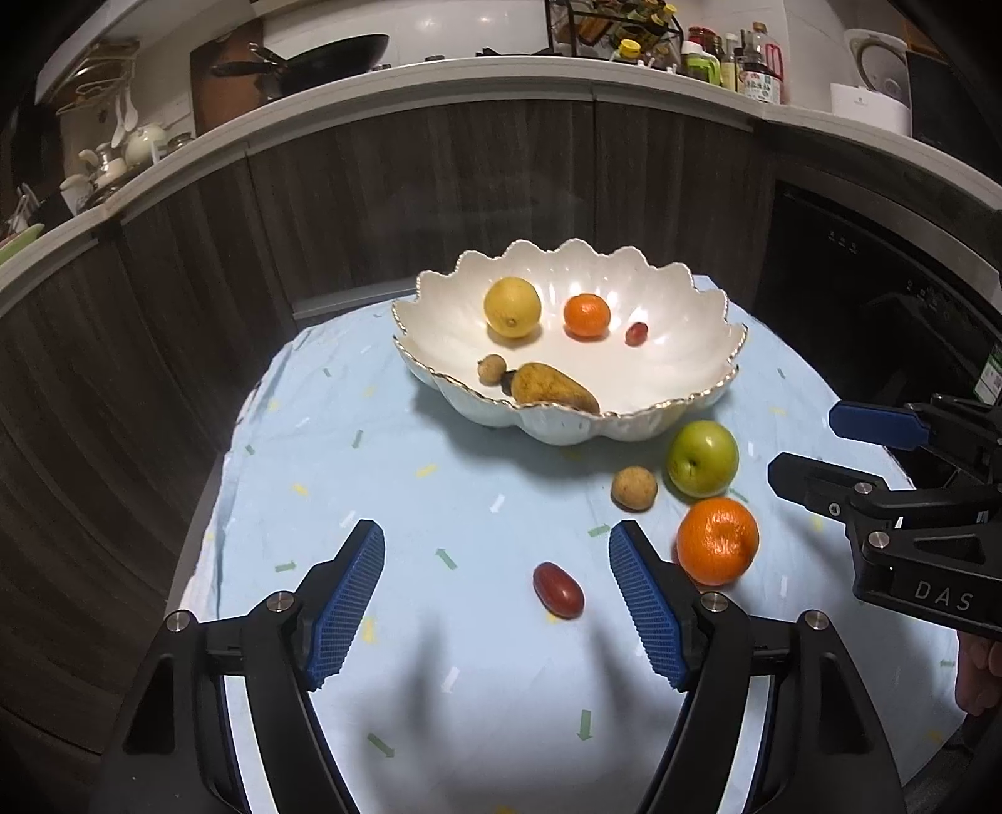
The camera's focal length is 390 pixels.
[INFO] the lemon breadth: 2.0 inches
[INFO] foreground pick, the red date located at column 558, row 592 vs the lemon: The red date
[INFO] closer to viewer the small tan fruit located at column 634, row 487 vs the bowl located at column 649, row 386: The small tan fruit
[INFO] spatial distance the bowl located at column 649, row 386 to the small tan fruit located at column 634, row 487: 4.7 inches
